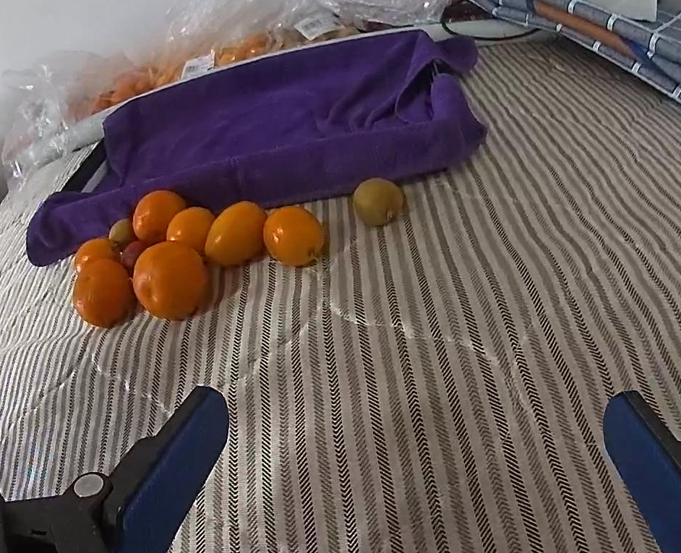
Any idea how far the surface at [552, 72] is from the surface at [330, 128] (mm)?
Somewhere around 215 millimetres.
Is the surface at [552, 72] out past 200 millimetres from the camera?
Yep.
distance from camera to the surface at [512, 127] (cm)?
29.1 centimetres or so.
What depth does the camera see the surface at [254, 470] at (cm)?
17.1 centimetres from the camera.
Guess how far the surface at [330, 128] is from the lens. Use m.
About 0.328 metres from the camera.
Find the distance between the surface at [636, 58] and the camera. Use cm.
Estimated at 28.0 centimetres.
